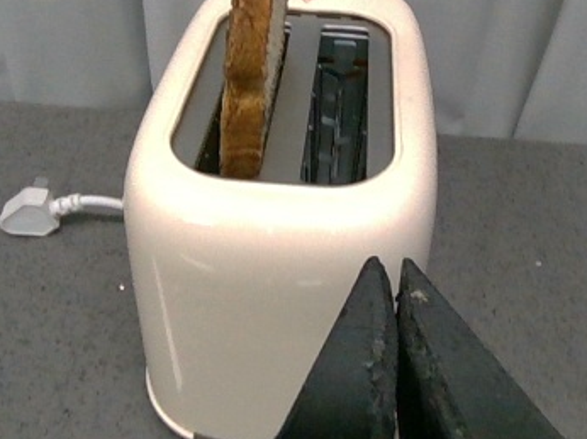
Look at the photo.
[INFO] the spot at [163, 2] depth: 19.6 in
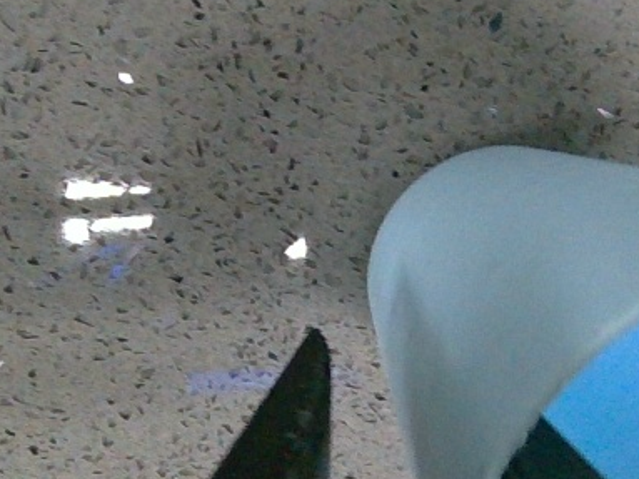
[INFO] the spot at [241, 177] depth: 5.6 in
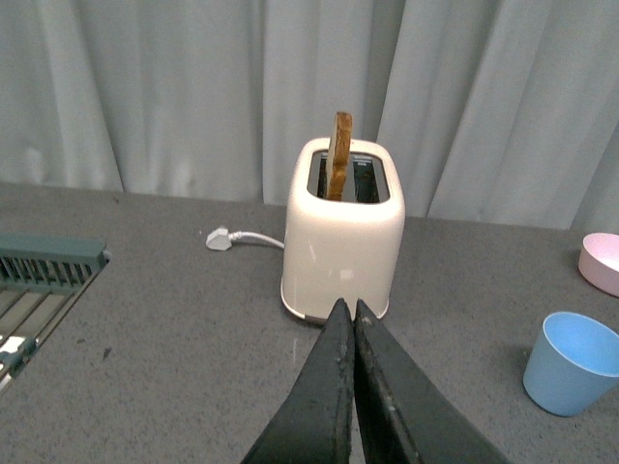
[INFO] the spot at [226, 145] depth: 26.0 in
